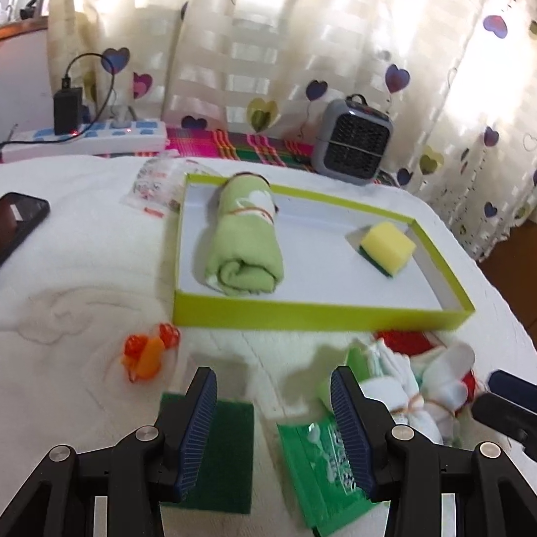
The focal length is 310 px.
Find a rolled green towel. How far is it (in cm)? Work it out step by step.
Position in the image: (243, 236)
Edges: (213, 233), (276, 233)
Apparent size = 276 − 213 = 63 px
Actual size ≈ 4.6 cm
Depth = focal length × actual size / apparent size = 310 × 4.6 / 63 = 22.6 cm
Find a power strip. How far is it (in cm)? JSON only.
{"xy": [90, 137], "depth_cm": 32.2}
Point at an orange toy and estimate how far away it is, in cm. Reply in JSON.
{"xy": [146, 349], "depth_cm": 16.2}
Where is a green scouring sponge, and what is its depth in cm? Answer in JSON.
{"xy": [219, 459], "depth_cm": 12.1}
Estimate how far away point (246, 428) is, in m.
0.133
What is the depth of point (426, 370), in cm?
18.6
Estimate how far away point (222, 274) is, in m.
0.204
